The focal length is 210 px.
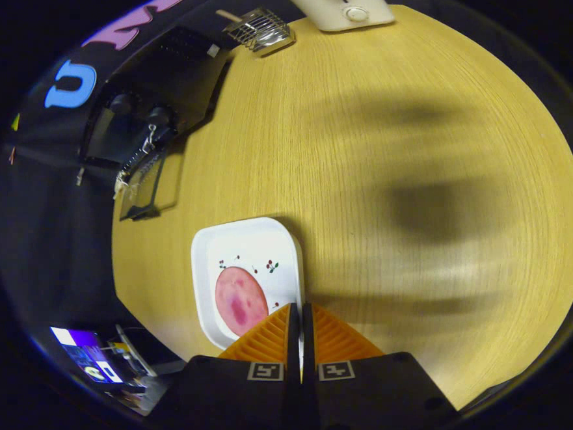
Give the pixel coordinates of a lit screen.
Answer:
(87,358)

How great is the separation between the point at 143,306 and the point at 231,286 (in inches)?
16.65

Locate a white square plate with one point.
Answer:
[259,244]

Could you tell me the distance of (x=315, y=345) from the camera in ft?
0.280

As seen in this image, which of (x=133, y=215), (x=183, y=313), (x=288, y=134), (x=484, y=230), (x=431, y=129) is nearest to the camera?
(x=484, y=230)

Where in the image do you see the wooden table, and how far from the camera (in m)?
[402, 140], 0.136 m

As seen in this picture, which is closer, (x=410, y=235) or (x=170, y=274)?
(x=410, y=235)

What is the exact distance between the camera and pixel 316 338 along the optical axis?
92mm

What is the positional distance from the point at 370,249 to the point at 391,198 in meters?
0.045

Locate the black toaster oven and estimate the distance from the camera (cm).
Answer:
(162, 88), 20.0 cm

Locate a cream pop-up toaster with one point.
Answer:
[341, 4]

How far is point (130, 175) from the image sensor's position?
38.6cm

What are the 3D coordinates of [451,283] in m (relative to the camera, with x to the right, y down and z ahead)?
(0.114, 0.055, 0.109)

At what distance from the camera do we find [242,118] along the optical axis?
0.237 metres

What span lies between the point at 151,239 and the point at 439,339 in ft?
1.557

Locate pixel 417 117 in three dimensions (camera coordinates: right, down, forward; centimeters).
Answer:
(10.1, -9.0, 12.8)

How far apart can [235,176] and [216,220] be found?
0.063m

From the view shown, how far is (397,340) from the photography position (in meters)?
0.123

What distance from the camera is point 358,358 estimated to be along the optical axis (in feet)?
0.228

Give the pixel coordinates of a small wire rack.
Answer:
[263, 30]

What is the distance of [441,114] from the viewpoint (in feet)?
0.382

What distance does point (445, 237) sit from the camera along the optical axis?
0.116 meters

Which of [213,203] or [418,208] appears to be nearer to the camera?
[418,208]
